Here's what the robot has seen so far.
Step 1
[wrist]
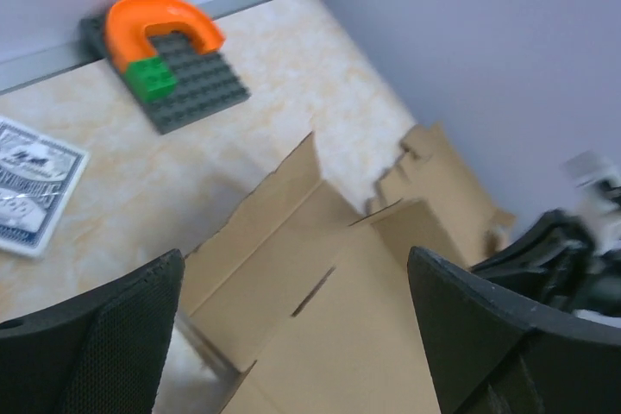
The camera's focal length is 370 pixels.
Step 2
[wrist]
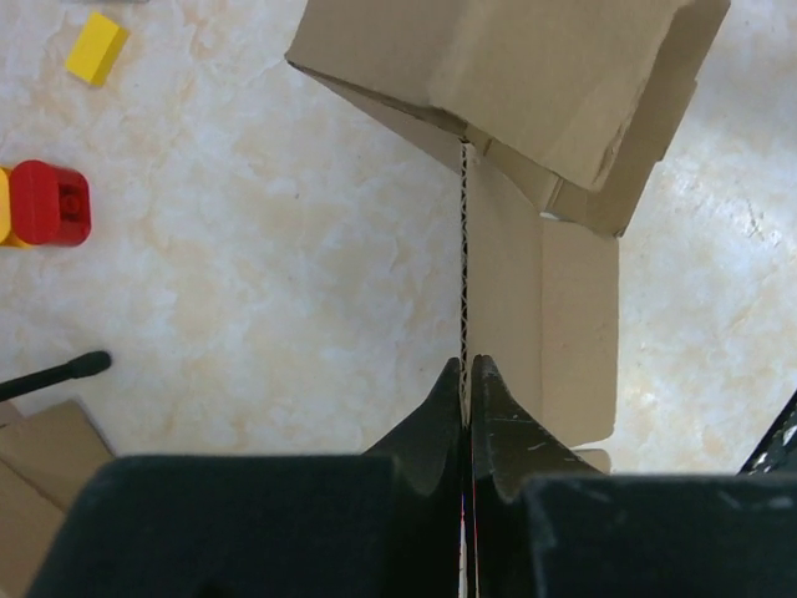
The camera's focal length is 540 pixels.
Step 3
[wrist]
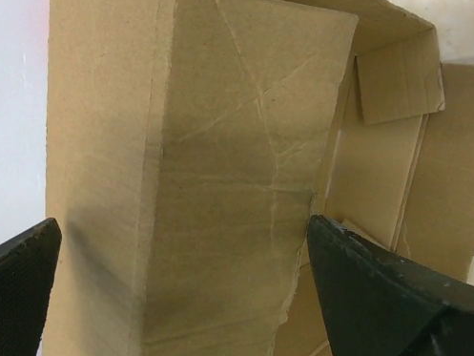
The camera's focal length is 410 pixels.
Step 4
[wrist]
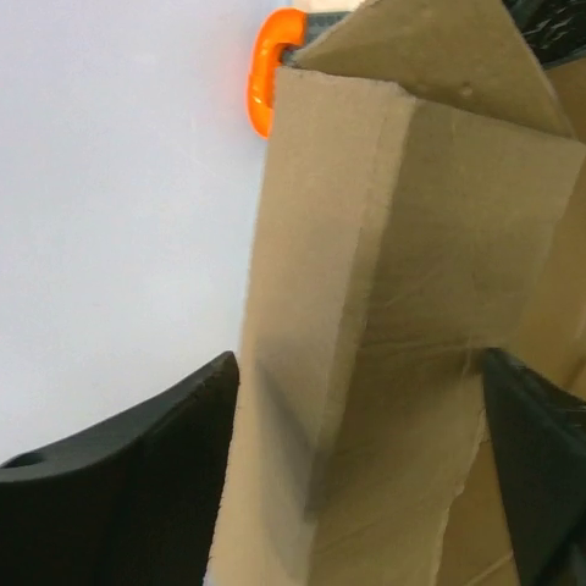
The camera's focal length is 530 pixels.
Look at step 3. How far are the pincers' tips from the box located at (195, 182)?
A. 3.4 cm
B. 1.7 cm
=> A. 3.4 cm
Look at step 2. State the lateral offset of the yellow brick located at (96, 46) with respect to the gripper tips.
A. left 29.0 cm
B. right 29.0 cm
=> A. left 29.0 cm
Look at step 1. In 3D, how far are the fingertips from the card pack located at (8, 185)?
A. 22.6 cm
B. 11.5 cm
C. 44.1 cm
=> A. 22.6 cm
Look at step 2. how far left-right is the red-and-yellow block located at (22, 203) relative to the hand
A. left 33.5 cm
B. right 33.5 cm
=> A. left 33.5 cm
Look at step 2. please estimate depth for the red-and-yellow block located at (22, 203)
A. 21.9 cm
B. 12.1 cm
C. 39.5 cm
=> C. 39.5 cm
